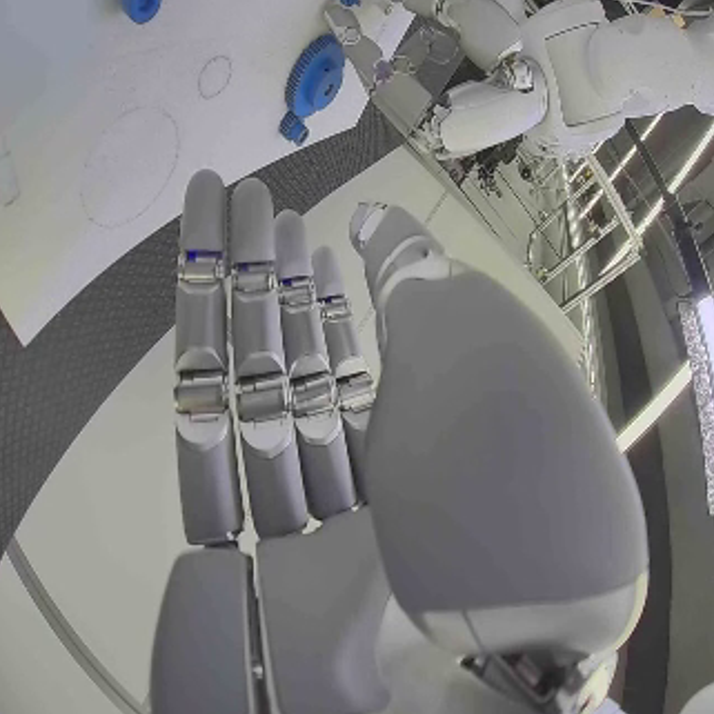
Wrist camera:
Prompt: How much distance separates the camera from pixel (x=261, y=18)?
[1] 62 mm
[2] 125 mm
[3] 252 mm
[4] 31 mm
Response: 2

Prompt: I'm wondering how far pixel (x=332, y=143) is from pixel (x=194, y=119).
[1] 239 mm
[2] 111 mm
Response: 1

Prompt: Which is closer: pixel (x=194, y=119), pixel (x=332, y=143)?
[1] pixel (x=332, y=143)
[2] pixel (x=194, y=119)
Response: 2

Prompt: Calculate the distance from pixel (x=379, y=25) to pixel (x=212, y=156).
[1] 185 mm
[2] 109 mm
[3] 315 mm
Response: 1

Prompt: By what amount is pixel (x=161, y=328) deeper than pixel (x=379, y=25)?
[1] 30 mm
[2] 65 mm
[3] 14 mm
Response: 2

